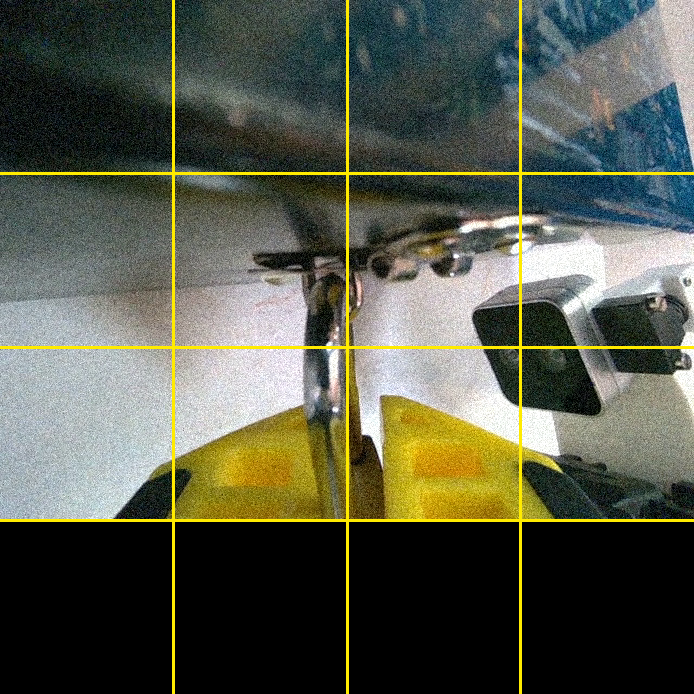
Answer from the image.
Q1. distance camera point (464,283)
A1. 24.1 cm

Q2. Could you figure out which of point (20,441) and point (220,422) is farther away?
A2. point (220,422)

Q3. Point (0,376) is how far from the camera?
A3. 8.9 cm

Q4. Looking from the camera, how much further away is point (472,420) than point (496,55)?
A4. 16.9 cm

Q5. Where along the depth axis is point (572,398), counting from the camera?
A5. 14.1 cm

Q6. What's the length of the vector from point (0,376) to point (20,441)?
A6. 1.5 cm

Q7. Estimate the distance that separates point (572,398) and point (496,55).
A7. 11.9 cm

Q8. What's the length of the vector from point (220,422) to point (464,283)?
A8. 15.9 cm

